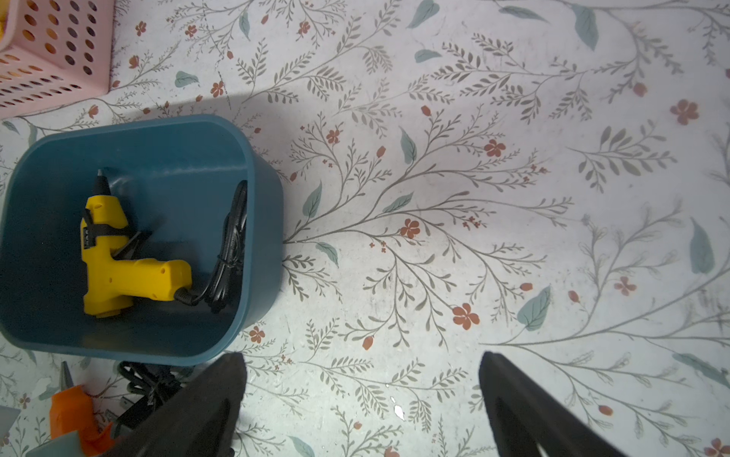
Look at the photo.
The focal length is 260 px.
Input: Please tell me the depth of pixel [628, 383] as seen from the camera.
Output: 17.4 centimeters
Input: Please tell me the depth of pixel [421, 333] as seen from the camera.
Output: 20.5 centimeters
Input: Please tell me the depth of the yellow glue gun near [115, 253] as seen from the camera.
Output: 24.2 centimeters
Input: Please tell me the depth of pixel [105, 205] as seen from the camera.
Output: 24.7 centimeters
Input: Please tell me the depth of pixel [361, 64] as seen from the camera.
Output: 24.1 centimeters
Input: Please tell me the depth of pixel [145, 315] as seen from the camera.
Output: 25.2 centimeters
